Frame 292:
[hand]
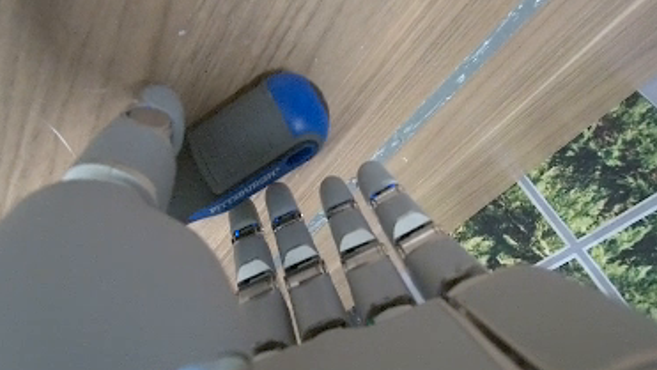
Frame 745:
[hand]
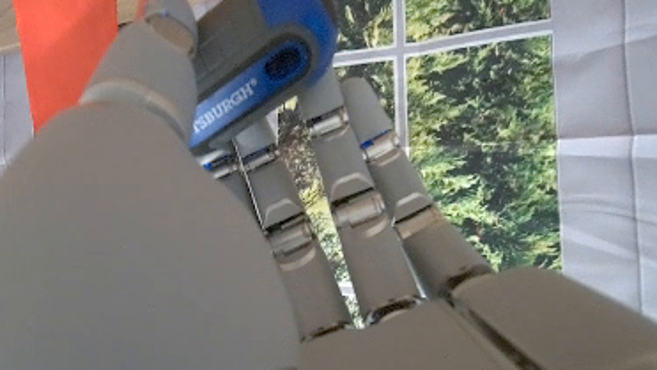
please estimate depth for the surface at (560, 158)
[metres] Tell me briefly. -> Estimated at 0.35 meters.
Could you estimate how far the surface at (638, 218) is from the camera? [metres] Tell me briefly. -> 0.34 meters or so.
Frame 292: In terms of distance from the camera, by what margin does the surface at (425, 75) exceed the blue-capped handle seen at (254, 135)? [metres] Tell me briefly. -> 0.08 meters more distance.
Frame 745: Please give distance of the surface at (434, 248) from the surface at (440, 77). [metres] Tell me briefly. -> Estimated: 0.29 meters.
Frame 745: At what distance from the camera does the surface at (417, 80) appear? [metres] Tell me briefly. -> Estimated at 0.38 meters.
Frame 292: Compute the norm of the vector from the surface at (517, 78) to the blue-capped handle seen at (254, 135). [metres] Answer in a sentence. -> It comes to 0.20 meters.
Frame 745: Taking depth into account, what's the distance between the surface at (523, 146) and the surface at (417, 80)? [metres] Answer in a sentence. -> I'd say 0.10 meters.
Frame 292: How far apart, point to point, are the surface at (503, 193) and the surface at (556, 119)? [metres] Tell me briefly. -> 0.12 meters
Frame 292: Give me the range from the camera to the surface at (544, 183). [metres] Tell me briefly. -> About 0.46 meters.
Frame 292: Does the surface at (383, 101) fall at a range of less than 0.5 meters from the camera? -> yes
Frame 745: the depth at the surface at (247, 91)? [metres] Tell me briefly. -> Estimated at 0.12 meters.
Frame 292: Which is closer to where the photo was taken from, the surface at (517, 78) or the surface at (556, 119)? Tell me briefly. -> the surface at (517, 78)
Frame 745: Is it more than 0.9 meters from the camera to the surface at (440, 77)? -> no
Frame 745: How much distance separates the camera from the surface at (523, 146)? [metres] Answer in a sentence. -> Its depth is about 0.36 meters.
